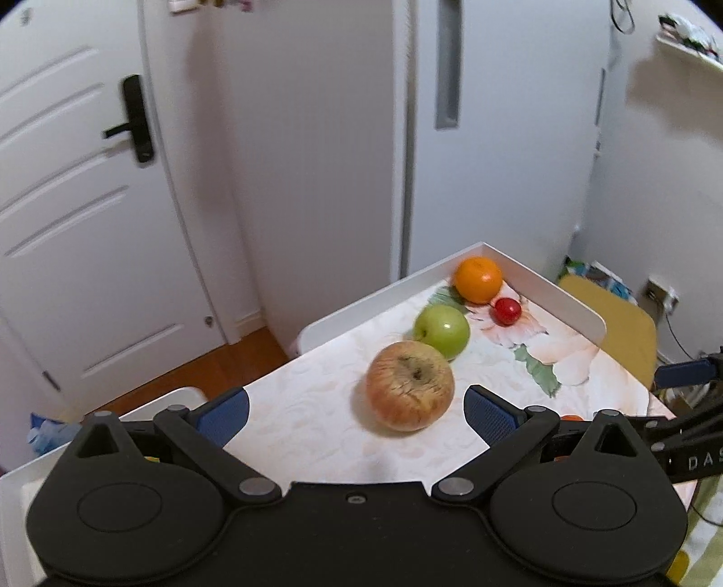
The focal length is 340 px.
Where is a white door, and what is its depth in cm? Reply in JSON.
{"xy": [90, 203], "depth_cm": 72.5}
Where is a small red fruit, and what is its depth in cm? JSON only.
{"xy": [508, 309], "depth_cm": 34.4}
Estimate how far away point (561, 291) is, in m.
0.336
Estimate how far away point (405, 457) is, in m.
0.248
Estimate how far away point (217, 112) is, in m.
0.824
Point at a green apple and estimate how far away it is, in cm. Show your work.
Location: (442, 329)
Endpoints: (419, 314), (468, 344)
Apparent span = √((468 − 419)² + (344 − 314)²) = 57 px
True span ≈ 5.4 cm
Distance from the camera = focal length × true span / apparent span = 340 × 5.4 / 57 = 32.2 cm
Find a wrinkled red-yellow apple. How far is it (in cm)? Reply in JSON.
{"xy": [409, 385], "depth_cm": 23.3}
